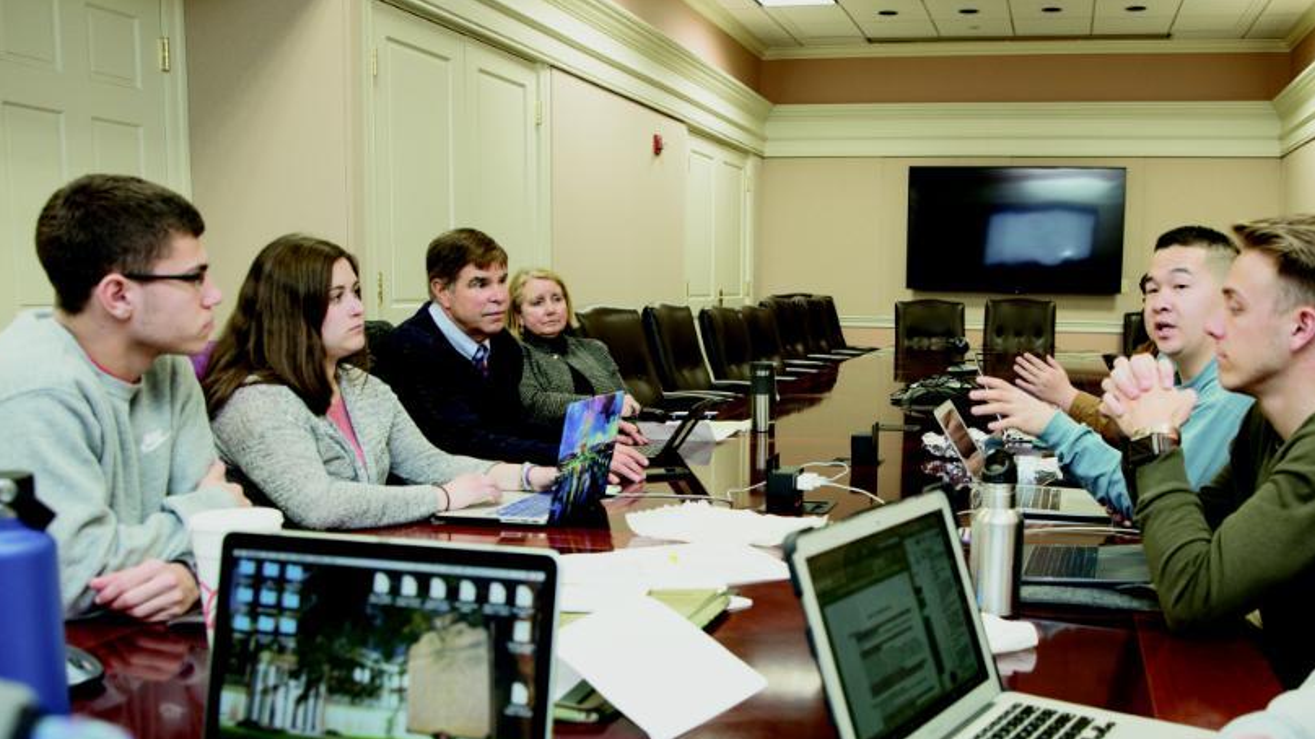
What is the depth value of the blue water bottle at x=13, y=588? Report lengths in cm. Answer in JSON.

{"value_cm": 111.4}

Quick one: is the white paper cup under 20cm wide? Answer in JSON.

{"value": true}

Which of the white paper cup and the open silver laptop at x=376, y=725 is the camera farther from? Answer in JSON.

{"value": "white paper cup"}

